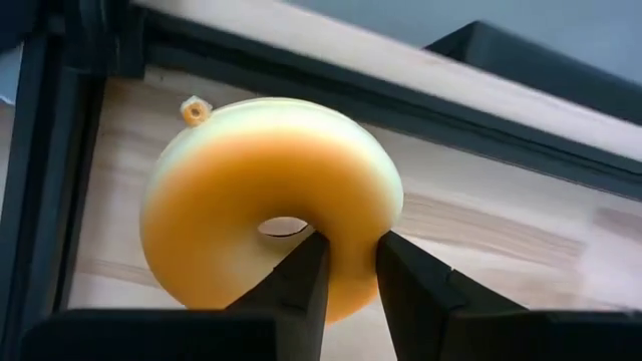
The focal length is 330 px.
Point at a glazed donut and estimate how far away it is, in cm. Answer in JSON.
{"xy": [271, 205], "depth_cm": 9.5}
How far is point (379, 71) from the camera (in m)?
0.16
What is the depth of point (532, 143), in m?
0.16
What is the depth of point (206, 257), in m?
0.10
